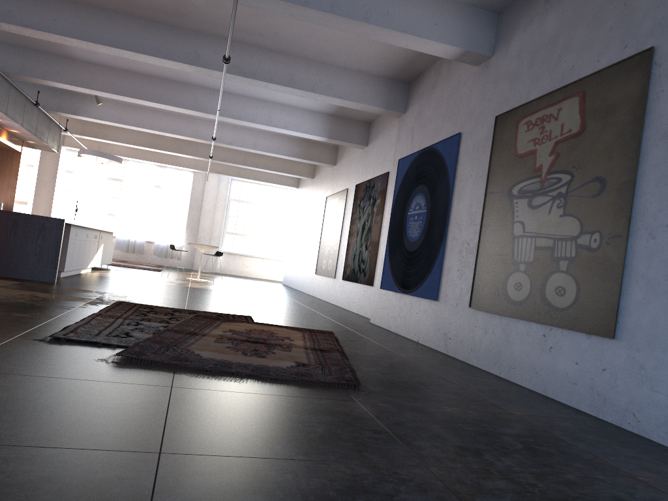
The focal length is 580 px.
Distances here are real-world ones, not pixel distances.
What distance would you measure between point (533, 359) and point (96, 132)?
1490 centimetres

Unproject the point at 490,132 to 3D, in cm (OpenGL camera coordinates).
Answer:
(146, 146, -643)

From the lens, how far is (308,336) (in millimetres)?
6211

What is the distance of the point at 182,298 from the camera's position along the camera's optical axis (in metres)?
9.07

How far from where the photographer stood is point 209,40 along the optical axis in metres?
8.58

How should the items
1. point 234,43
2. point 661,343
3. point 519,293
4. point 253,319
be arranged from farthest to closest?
point 234,43 → point 253,319 → point 519,293 → point 661,343

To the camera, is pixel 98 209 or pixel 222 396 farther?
pixel 98 209

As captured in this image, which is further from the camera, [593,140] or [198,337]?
[198,337]

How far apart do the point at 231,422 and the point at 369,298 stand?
7.89 m

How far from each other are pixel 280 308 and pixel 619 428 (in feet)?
22.1

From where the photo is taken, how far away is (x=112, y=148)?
1892 centimetres

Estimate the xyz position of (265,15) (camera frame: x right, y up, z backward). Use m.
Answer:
(-1.23, 3.26, -7.60)

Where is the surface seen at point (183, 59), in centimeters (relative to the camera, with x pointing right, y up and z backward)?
(-257, 299, -848)

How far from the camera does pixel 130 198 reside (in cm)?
2164

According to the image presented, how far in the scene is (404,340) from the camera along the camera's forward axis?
24.6ft

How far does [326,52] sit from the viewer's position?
860cm

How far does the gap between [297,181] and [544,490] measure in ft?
61.7

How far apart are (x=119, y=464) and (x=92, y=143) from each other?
18992 millimetres

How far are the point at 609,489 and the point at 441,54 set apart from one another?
5.47 metres

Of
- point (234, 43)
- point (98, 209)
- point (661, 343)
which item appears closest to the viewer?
point (661, 343)

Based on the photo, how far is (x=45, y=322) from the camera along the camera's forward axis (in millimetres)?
4880

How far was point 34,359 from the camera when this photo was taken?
136 inches

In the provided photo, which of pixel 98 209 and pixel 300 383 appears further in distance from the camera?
pixel 98 209
